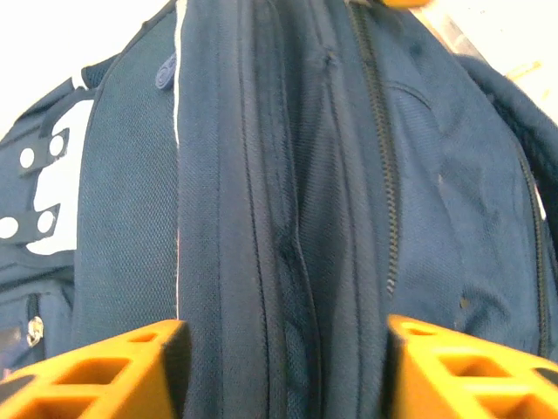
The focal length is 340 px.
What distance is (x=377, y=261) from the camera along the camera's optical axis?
75 millimetres

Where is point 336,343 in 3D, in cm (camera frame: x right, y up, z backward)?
(1.4, -3.1, -7.7)

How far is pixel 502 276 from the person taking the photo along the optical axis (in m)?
0.146

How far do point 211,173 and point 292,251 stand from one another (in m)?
0.029

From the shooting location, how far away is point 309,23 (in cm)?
9.0

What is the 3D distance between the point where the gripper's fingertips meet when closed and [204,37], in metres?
0.084

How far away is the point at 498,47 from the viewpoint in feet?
0.825

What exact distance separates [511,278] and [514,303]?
0.42 inches

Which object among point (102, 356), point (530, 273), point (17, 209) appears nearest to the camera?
point (102, 356)

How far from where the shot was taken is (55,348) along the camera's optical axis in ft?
0.708

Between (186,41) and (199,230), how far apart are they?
55 mm

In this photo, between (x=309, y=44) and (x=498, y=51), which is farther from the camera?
(x=498, y=51)

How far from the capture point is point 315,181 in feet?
0.279

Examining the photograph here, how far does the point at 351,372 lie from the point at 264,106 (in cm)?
6.5

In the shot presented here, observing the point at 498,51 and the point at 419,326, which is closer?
the point at 419,326

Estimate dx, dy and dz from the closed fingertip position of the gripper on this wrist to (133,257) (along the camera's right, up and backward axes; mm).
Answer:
(-55, 15, -36)

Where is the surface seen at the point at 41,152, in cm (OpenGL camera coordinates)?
(-17.5, 4.1, -25.1)

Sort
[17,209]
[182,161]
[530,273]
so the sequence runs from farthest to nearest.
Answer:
[17,209] → [530,273] → [182,161]

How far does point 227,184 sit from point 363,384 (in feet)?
0.178

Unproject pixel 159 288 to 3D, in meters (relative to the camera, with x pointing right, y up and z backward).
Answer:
(-0.043, -0.030, -0.124)

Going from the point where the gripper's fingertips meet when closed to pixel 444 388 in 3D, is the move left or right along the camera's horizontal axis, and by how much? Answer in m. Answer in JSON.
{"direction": "right", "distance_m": 0.028}

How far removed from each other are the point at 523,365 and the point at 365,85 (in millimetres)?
70

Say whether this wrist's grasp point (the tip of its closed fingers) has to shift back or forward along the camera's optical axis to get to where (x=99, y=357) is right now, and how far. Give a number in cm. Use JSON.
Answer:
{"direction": "back", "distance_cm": 2.3}

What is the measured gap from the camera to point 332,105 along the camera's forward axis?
0.083 m

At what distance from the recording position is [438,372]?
6.2cm

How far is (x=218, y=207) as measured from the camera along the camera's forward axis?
0.279 feet

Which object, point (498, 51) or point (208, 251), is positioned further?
point (498, 51)
